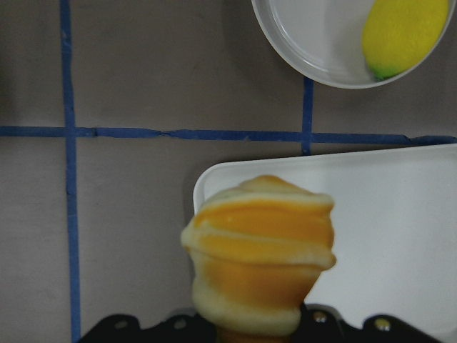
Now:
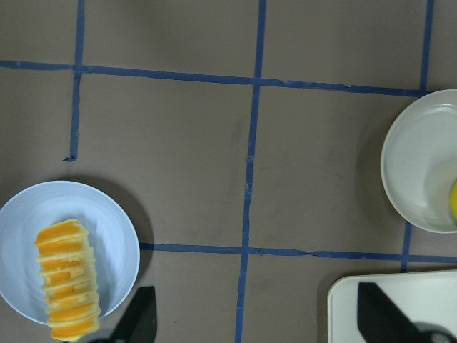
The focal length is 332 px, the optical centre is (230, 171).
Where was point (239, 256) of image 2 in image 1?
[63, 140]
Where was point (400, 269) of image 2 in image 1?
[301, 153]
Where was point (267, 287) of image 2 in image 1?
[108, 185]
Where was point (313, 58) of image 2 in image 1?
out of view
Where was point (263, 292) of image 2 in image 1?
[103, 192]
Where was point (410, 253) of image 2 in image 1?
[313, 130]
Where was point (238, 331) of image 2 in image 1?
[72, 249]
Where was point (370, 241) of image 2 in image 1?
[253, 114]
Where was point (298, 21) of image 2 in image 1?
out of view
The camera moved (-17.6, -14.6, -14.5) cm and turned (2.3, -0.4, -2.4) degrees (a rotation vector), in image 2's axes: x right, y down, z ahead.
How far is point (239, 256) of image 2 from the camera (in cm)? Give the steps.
Match in image 1: (63, 140)
Lens distortion: small
Without the rotation = (63, 140) rotated by (-2.3, 0.4, 2.4) degrees = (68, 147)
Shift in x = 68 - 239 = -171 px
Pixels from centre = 68 - 230 = -162 px
Depth = (focal length * move right - pixels from centre * move ahead) / shift = (332 * (-17.6) - (-162) * (-14.5)) / (-171) = (-5843.2 - 2349) / (-171) = -8192.2 / (-171) = 47.9 cm
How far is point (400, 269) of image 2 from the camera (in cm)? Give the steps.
Match in image 1: (301, 153)
Lens distortion: small
Without the rotation = (301, 153) rotated by (-2.3, 0.4, 2.4) degrees = (304, 169)
Shift in y = 169 - 269 = -100 px
Pixels from centre = 169 - 171 = -2 px
Depth = (focal length * move down - pixels from centre * move ahead) / shift = (332 * (-14.6) - (-2) * (-14.5)) / (-100) = (-4847.2 - 29) / (-100) = -4876.2 / (-100) = 48.8 cm
